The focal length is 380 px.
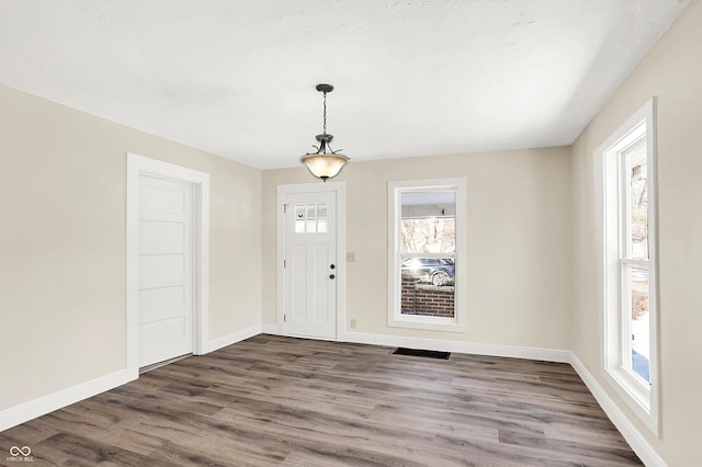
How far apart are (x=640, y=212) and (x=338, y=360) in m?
3.23

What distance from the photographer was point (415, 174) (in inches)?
195

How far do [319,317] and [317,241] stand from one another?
1067 millimetres

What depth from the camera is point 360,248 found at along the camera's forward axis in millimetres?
5215

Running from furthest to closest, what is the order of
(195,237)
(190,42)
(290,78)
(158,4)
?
(195,237), (290,78), (190,42), (158,4)

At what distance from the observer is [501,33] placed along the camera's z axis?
6.80 feet

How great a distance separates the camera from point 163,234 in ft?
14.0

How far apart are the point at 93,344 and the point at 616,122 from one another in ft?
15.1

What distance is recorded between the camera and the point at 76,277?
3.22 meters

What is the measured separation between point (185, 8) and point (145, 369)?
3592 mm

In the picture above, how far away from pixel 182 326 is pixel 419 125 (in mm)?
3505

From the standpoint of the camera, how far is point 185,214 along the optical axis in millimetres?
4555

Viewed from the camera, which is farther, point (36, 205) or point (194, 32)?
point (36, 205)

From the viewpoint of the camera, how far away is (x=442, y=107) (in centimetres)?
321

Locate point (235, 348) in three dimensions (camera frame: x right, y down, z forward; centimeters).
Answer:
(-149, 147, 493)

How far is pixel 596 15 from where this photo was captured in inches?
74.8

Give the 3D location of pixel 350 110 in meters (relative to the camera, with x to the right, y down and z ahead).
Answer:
(0.00, -1.05, 3.26)

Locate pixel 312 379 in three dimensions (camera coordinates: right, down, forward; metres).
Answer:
(-0.39, 1.45, 3.80)

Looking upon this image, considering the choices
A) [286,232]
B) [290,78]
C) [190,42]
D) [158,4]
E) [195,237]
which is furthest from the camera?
[286,232]

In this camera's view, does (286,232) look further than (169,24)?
Yes

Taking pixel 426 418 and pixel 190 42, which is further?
pixel 426 418

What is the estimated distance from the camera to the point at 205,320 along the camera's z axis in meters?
4.68

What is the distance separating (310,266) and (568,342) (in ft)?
10.9
